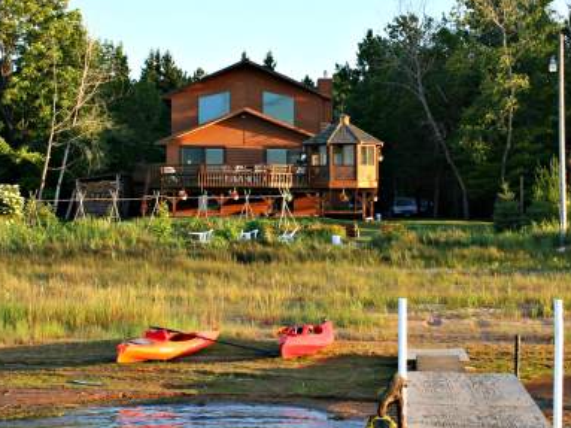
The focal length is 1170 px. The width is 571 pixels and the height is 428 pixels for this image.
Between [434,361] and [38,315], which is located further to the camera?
[38,315]

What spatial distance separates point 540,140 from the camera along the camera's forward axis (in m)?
63.1

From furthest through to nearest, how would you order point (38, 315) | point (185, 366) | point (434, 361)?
1. point (38, 315)
2. point (185, 366)
3. point (434, 361)

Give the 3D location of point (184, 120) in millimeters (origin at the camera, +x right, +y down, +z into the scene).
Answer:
(-5213, -4829, 60400)

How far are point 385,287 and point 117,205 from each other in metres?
26.9

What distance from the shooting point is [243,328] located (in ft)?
74.2

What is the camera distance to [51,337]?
2202 centimetres

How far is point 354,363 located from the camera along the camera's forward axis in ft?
63.6

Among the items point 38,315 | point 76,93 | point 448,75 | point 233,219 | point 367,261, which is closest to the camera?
point 38,315

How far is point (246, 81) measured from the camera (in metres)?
60.2

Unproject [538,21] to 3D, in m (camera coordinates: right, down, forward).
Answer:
(13.58, -10.31, 62.82)

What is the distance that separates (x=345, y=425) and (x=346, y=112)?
6371 centimetres

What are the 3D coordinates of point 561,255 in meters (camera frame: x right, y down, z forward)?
(8.02, 1.21, 33.97)

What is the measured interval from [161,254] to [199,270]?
10.1ft

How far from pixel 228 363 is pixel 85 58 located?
42290mm

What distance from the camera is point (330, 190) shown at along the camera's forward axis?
56189 mm

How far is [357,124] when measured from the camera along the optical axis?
76.9 meters

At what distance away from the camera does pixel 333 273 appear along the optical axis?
3172cm

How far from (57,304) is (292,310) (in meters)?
4.91

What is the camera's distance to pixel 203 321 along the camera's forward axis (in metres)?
23.3

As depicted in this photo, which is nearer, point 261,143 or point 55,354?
point 55,354

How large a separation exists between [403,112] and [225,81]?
14830 mm

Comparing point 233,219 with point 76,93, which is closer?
point 233,219
